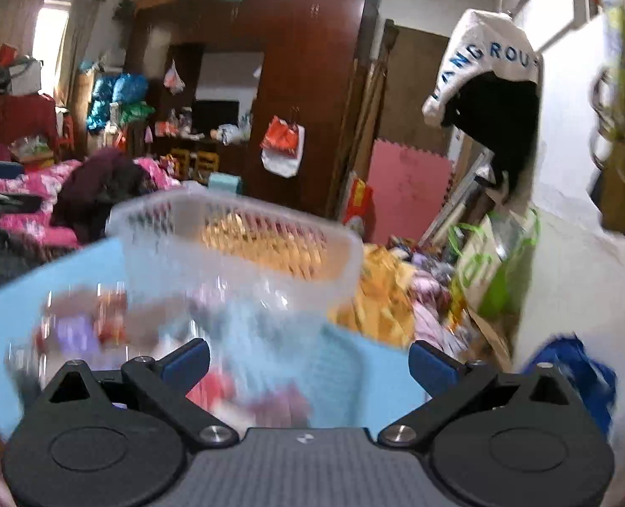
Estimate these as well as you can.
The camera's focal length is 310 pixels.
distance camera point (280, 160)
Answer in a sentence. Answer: The camera is 2.46 meters from point (280, 160).
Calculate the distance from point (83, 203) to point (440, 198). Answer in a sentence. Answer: It's about 2.61 meters.
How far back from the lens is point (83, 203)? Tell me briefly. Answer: Depth: 1.01 meters.
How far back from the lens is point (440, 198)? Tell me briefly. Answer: Depth: 2.60 meters.
